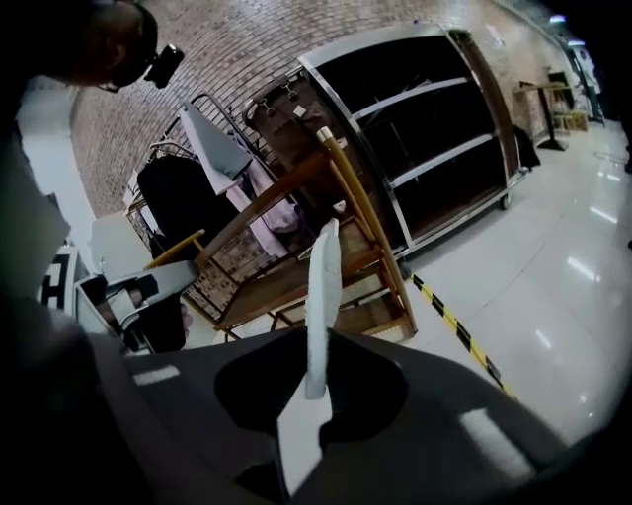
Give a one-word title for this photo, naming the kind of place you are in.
Indoors

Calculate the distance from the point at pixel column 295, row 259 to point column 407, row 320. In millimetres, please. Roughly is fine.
I get 477 mm.

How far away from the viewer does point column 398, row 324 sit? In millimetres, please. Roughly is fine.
410 mm from the camera.

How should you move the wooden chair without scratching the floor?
Lift it, don't drag it.

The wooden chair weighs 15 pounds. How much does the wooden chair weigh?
15 pounds

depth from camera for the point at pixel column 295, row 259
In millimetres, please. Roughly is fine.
Maybe 633 mm.

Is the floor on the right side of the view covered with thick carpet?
No, it is a smooth, shiny pale floor.

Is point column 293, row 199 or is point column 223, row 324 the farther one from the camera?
That would be point column 293, row 199.

